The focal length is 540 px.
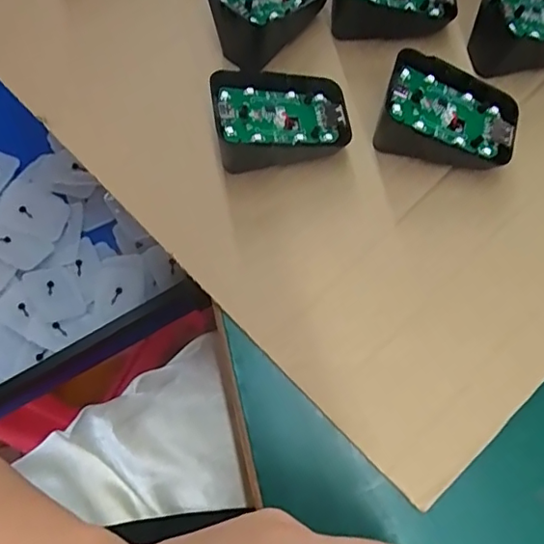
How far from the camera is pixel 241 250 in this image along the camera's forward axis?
0.925ft

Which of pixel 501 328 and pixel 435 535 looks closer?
pixel 435 535

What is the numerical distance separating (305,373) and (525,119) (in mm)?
186

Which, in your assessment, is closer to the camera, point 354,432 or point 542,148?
point 354,432

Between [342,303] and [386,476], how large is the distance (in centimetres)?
8.2

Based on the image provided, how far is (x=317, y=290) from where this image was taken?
0.892 ft

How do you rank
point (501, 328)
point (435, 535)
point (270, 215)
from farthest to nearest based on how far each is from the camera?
point (270, 215) > point (501, 328) > point (435, 535)

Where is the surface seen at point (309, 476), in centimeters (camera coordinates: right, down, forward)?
(1.7, 9.2, 24.3)

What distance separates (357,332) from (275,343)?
0.132 feet

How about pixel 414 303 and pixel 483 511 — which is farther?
pixel 414 303

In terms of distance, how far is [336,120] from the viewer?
0.280 meters

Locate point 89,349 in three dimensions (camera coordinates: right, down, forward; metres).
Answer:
(-0.155, 0.066, 0.457)

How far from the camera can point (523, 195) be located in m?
0.283

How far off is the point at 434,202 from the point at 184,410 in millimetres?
235

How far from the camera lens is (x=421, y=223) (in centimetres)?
27.9

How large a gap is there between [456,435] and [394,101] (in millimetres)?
158

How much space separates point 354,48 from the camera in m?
0.321

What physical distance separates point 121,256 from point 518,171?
15.50 inches

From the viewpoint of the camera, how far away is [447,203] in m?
0.283

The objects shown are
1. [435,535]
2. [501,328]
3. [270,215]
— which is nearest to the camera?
[435,535]

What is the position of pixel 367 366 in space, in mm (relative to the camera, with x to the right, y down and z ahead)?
(46, 45, 257)

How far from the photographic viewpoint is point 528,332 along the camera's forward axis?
10.02 inches

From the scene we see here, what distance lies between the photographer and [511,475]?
23.8 centimetres
